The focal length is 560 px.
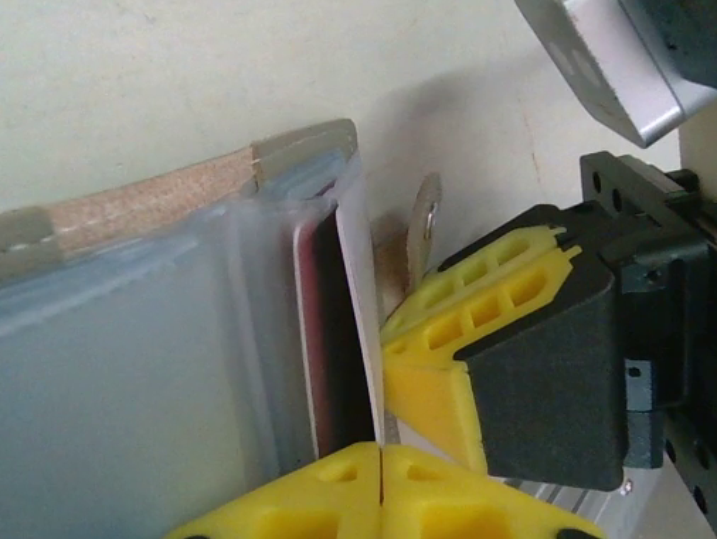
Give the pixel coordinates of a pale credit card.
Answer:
(363, 331)

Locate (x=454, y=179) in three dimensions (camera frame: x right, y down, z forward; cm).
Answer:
(3.2, -3.0, 18.3)

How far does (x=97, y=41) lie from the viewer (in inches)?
3.94

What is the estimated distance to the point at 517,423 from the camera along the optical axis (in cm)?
12.8

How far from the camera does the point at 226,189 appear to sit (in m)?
0.122

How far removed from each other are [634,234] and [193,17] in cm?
10.6

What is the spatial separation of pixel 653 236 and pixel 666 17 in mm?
46

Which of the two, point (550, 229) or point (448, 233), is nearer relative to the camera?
point (550, 229)

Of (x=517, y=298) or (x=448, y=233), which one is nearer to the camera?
(x=517, y=298)

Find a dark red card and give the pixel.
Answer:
(323, 338)

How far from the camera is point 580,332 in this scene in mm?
116

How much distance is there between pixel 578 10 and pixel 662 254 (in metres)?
0.052

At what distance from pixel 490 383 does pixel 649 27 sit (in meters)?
0.077

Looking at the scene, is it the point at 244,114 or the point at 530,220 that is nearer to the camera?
the point at 244,114

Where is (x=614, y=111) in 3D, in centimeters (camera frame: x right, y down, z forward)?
(5.2, -3.2, 11.2)

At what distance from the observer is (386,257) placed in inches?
6.36

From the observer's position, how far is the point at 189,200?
0.380 ft

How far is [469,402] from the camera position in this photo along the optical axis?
126mm

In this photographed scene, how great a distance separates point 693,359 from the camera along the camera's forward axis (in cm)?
12.1
